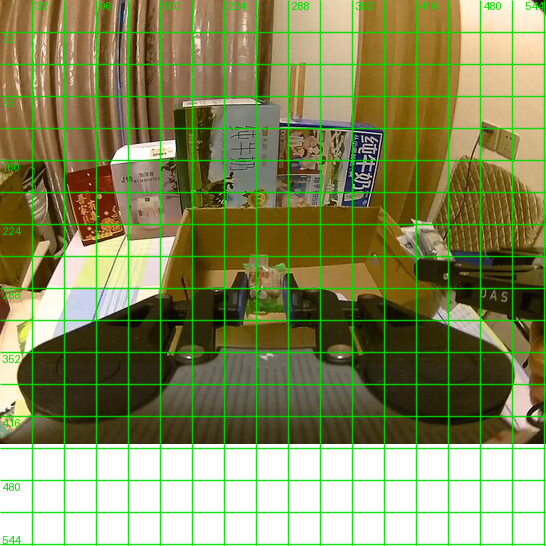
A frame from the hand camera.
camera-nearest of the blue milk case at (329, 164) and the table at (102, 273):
table
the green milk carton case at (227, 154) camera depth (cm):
48.3
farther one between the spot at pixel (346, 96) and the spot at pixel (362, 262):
spot at pixel (346, 96)
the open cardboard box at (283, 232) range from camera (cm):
42.6
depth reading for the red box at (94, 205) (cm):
45.1
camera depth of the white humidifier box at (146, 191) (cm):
47.1
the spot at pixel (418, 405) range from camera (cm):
3.5
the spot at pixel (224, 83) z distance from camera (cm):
126.7
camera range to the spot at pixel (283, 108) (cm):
111.3
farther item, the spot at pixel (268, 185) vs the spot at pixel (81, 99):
spot at pixel (81, 99)
